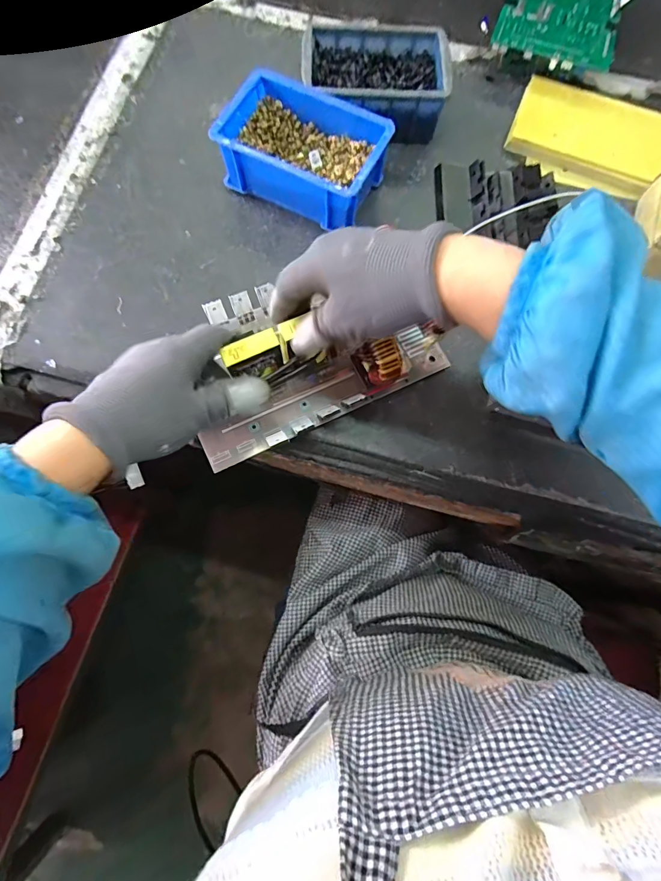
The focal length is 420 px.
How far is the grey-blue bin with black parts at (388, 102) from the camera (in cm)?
43.6
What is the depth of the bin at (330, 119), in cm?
40.5
